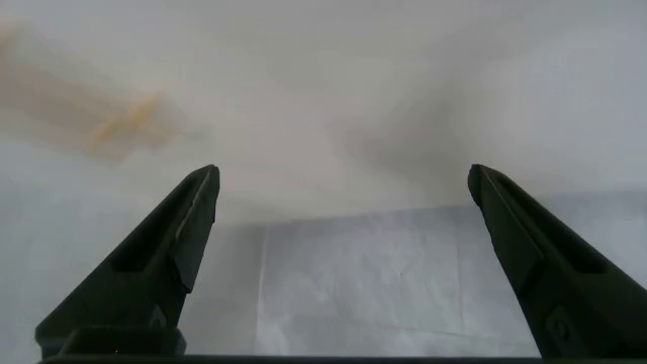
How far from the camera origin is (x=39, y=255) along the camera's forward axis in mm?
517

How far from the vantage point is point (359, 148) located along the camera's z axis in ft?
0.756

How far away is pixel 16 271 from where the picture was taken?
0.499 metres

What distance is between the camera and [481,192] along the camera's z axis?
12.2cm
